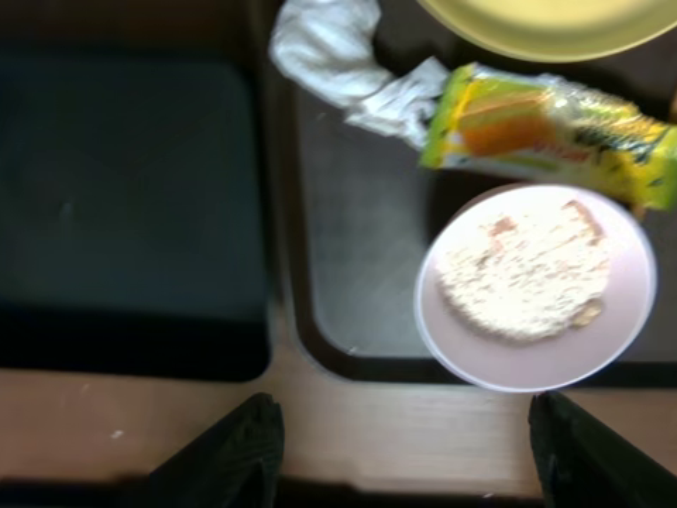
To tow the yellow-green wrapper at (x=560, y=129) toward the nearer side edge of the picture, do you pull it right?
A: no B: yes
B
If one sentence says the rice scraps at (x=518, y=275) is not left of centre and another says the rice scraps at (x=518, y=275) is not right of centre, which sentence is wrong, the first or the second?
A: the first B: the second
B
